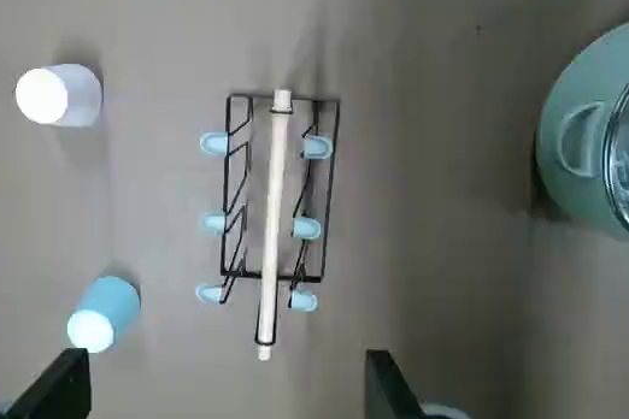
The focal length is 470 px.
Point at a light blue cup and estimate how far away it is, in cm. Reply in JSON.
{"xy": [110, 307], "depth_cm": 56.2}
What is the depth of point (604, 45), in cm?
48.5
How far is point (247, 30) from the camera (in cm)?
53.8
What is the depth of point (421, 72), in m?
0.540
